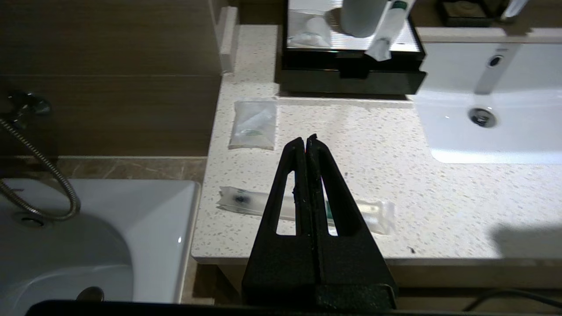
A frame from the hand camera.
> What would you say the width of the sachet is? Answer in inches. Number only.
2.4
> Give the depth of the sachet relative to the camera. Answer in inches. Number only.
15.9
